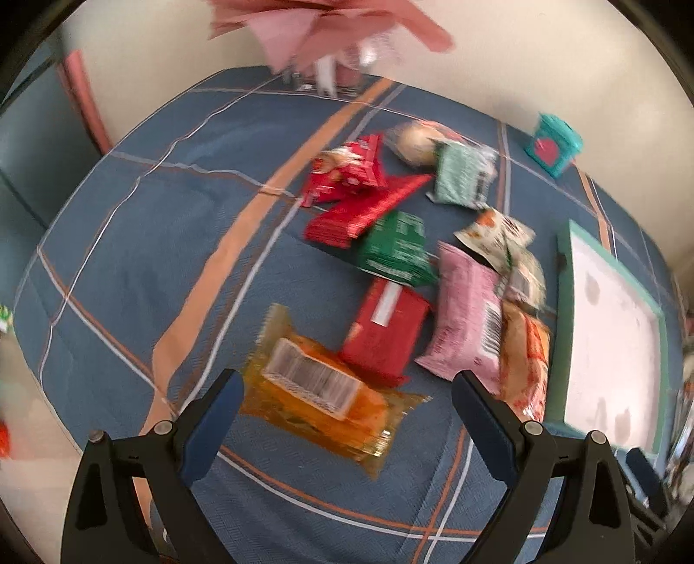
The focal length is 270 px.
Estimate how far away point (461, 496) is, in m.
0.149
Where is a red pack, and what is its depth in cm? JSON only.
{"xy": [379, 343], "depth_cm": 17.1}
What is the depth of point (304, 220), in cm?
24.1
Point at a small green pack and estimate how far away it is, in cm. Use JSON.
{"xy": [394, 253], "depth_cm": 17.7}
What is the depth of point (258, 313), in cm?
20.4
